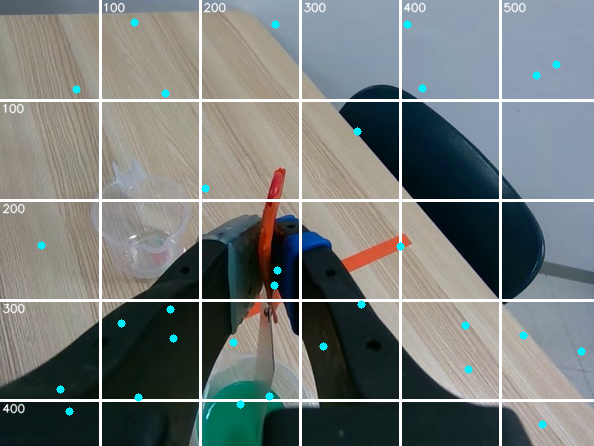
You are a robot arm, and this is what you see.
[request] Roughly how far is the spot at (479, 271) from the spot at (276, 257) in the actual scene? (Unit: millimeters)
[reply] Around 510 mm, point to point.
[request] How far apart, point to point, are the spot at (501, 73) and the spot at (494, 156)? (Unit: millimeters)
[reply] roughly 281 mm
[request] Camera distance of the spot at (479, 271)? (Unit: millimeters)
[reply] It's 544 mm away.
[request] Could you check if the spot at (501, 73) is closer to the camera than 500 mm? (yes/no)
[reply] no
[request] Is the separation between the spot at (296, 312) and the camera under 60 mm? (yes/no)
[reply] no
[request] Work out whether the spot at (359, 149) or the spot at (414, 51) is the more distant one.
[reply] The more distant is the spot at (414, 51).
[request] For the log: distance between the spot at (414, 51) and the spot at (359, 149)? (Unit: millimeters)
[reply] Roughly 399 mm.
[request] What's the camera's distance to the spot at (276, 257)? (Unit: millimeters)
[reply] Depth: 118 mm.
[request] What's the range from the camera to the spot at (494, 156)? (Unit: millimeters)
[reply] 1086 mm or so.
